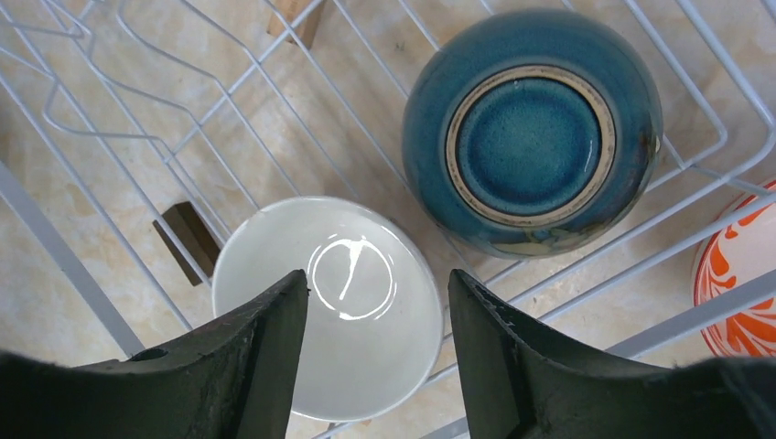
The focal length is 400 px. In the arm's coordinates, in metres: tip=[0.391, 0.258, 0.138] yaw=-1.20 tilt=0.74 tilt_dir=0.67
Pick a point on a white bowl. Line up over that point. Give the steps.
White bowl: pixel (289, 242)
Spot straight below the gripper: (426, 225)
Error right in the picture ≈ -0.061 m
Error up in the picture ≈ -0.001 m
Picture right, in the arm's axes = (cos(yaw), sin(yaw)) = (cos(-1.20), sin(-1.20)) = (0.362, -0.932)
Picture up, in the arm's axes = (-sin(yaw), cos(yaw)) = (0.932, 0.362)
Move = error right * picture right + error up * picture up = -0.061 * (0.362, -0.932) + (-0.001) * (0.932, 0.362) = (-0.023, 0.056) m
Goal = tip + move = (0.391, 0.258) + (-0.023, 0.056) = (0.368, 0.314) m
Length of the move = sqrt((-0.023)^2 + 0.056^2) = 0.061 m
Lined up already (within 0.02 m)? 0.061 >= 0.02, so no
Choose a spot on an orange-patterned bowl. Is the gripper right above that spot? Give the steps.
Orange-patterned bowl: pixel (737, 253)
Spot straight below the gripper: (426, 225)
Error right in the picture ≈ 0.168 m
Error up in the picture ≈ -0.004 m
Picture right, in the arm's axes = (cos(yaw), sin(yaw)) = (cos(-1.20), sin(-1.20)) = (0.362, -0.932)
Picture up, in the arm's axes = (-sin(yaw), cos(yaw)) = (0.932, 0.362)
Move = error right * picture right + error up * picture up = 0.168 * (0.362, -0.932) + (-0.004) * (0.932, 0.362) = (0.057, -0.158) m
Goal = tip + move = (0.391, 0.258) + (0.057, -0.158) = (0.448, 0.100) m
Length of the move = sqrt(0.057^2 + (-0.158)^2) = 0.168 m
Lined up (within 0.02 m)? 0.168 >= 0.02, so no
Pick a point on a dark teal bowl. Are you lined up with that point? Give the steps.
Dark teal bowl: pixel (534, 119)
Spot straight below the gripper: (426, 225)
Error right in the picture ≈ 0.055 m
Error up in the picture ≈ 0.059 m
Picture right, in the arm's axes = (cos(yaw), sin(yaw)) = (cos(-1.20), sin(-1.20)) = (0.362, -0.932)
Picture up, in the arm's axes = (-sin(yaw), cos(yaw)) = (0.932, 0.362)
Move = error right * picture right + error up * picture up = 0.055 * (0.362, -0.932) + 0.059 * (0.932, 0.362) = (0.075, -0.030) m
Goal = tip + move = (0.391, 0.258) + (0.075, -0.030) = (0.466, 0.228) m
Length of the move = sqrt(0.075^2 + (-0.030)^2) = 0.081 m
Lined up (within 0.02 m)? 0.081 >= 0.02, so no
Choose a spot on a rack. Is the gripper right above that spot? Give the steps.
Rack: pixel (71, 27)
Spot straight below the gripper: (426, 225)
Error right in the picture ≈ -0.275 m
Error up in the picture ≈ 0.141 m
Picture right, in the arm's axes = (cos(yaw), sin(yaw)) = (cos(-1.20), sin(-1.20)) = (0.362, -0.932)
Picture up, in the arm's axes = (-sin(yaw), cos(yaw)) = (0.932, 0.362)
Move = error right * picture right + error up * picture up = -0.275 * (0.362, -0.932) + 0.141 * (0.932, 0.362) = (0.032, 0.307) m
Goal = tip + move = (0.391, 0.258) + (0.032, 0.307) = (0.423, 0.565) m
Length of the move = sqrt(0.032^2 + 0.307^2) = 0.309 m
Lined up (within 0.02 m)? 0.309 >= 0.02, so no
